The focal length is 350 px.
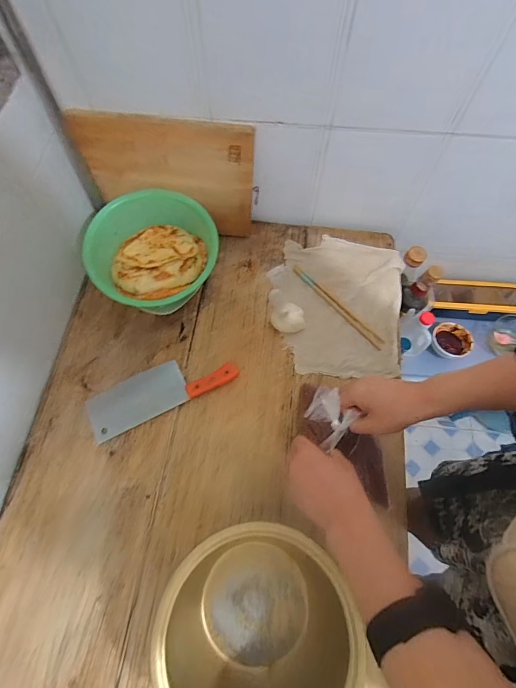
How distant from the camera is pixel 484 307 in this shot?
2.890ft

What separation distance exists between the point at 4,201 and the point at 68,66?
228mm

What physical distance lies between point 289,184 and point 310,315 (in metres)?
0.28

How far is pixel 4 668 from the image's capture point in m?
0.47

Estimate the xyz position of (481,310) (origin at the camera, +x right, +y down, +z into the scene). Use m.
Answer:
(0.567, -0.085, 0.888)

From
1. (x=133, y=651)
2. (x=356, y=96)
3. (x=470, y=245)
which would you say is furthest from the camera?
(x=470, y=245)

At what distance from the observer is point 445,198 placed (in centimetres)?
73.0

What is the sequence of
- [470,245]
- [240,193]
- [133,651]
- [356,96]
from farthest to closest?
[470,245] > [240,193] > [356,96] > [133,651]

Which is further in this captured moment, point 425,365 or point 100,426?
point 425,365

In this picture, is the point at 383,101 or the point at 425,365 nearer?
the point at 383,101

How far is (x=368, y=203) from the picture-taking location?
76.0cm

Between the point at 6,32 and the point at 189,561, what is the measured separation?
70.1 centimetres

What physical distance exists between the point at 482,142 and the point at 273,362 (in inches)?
20.40

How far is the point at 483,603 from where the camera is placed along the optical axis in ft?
1.15

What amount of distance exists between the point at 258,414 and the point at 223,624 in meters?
0.30

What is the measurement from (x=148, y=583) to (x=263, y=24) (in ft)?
2.62

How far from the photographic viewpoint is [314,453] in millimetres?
425

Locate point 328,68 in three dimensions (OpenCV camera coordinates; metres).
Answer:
(0.103, -0.403, 0.511)

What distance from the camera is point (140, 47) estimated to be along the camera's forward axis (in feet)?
1.65

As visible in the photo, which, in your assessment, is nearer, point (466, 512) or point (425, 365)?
point (466, 512)

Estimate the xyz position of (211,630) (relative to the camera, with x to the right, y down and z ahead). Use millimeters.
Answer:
(-66, 402, 490)

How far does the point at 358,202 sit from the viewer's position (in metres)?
0.76

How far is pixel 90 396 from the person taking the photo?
61.7cm
